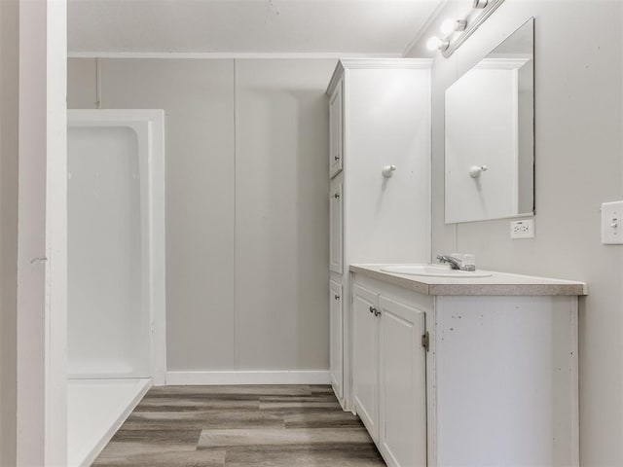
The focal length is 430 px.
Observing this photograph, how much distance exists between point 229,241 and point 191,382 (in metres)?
0.98

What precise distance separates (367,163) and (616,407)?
5.25 ft

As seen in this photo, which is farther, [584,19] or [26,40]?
[584,19]

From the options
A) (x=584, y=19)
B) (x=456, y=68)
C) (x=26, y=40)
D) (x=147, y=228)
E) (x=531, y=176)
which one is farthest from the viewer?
(x=147, y=228)

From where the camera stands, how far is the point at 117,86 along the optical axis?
2871 mm

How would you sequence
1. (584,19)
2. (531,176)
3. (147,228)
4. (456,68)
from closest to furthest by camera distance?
(584,19) → (531,176) → (456,68) → (147,228)

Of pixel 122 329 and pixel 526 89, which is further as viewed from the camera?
pixel 122 329

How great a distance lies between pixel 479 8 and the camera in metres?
1.88

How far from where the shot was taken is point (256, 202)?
2.89m

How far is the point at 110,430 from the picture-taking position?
2.14m

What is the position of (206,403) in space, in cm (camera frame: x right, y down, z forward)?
(-62, 101, 255)

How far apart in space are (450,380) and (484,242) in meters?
0.79

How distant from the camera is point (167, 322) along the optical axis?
9.45 ft

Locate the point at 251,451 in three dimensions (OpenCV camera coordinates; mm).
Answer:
(-279, 1020, 1990)

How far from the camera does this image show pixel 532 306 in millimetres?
1274

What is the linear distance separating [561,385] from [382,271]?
2.45 ft

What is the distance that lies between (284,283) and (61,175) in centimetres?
200

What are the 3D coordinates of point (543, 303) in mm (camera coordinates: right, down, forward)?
(694, 208, 1274)

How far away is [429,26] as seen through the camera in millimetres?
2465

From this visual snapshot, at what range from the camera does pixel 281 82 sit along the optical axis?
2893mm

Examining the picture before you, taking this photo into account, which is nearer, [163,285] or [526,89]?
[526,89]

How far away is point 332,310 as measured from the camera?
2730 mm

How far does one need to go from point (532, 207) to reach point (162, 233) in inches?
87.9
